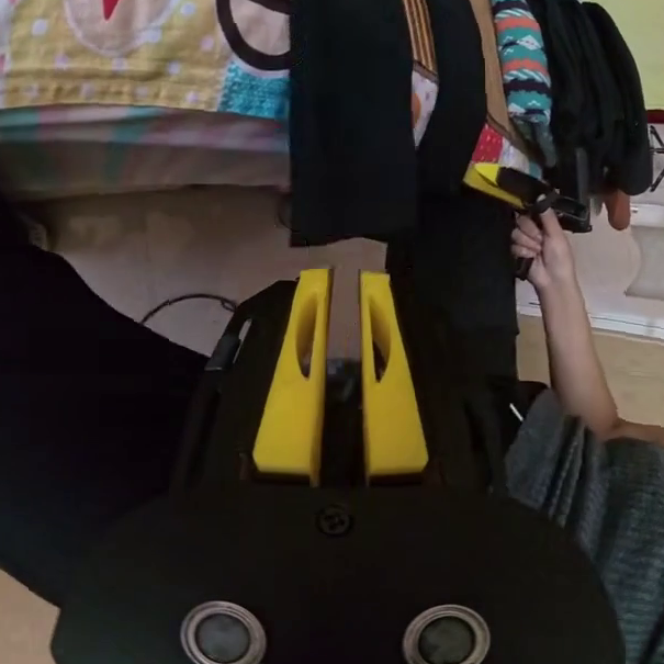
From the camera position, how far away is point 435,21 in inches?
10.20

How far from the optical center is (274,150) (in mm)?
286

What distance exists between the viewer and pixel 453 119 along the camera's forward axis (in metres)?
0.334

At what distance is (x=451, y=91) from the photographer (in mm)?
311

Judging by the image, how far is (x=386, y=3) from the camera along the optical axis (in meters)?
0.181

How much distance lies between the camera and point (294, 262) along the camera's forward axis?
3.453 ft
